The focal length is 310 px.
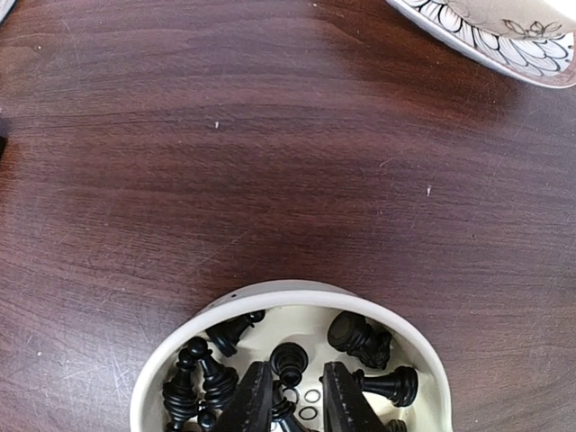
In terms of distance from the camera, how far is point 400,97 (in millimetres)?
144

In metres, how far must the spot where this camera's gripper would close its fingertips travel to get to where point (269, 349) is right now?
0.028

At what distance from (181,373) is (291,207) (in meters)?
0.086

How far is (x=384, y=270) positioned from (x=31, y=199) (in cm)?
19.0

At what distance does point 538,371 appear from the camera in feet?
0.448

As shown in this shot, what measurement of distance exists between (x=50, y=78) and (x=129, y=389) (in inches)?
7.17

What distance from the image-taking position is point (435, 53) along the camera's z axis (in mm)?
149

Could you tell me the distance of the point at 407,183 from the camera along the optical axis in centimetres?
14.0

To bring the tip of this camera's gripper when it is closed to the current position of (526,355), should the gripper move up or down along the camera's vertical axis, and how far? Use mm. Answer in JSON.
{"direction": "down", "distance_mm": 33}

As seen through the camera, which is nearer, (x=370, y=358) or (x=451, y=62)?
(x=370, y=358)

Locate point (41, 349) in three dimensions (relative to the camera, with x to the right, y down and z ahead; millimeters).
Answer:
(-140, 76, 119)

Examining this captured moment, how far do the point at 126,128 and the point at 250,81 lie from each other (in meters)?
0.066

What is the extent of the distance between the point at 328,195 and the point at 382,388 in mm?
88

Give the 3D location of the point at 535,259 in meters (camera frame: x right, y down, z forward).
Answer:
(0.147, 0.028, 0.142)

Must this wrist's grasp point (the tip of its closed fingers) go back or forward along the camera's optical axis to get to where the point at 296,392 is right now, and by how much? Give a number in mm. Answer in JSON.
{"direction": "forward", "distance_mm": 25}

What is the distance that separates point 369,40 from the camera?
0.480 ft

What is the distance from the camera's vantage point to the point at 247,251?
0.132m

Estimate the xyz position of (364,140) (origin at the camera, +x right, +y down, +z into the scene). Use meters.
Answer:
(0.034, -0.035, 0.140)

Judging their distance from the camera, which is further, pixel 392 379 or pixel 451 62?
pixel 451 62

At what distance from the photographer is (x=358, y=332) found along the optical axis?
0.360ft

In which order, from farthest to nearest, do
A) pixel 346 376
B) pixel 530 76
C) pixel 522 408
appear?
pixel 522 408 → pixel 530 76 → pixel 346 376

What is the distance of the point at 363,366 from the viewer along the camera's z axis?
0.118 m

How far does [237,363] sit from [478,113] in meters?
0.179

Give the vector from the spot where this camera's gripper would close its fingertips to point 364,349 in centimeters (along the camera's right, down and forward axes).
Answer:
(2.7, 0.0, 2.0)

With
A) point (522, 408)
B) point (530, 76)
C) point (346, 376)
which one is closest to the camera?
point (346, 376)

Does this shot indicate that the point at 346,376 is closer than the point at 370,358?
Yes

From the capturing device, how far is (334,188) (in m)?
0.137
